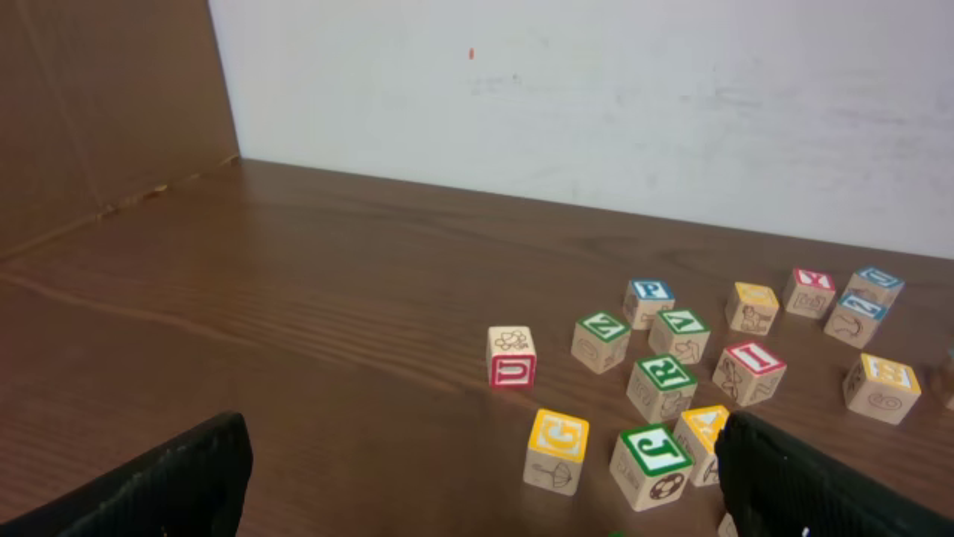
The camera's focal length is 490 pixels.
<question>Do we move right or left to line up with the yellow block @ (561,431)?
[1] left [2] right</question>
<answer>[2]</answer>
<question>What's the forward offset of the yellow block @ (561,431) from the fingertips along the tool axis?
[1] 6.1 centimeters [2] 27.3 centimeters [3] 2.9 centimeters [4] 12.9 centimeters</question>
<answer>[4]</answer>
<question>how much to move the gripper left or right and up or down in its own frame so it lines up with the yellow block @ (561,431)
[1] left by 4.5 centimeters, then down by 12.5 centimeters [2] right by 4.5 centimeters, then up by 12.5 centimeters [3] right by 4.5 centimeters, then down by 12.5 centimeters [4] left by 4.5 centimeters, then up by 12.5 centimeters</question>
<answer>[3]</answer>
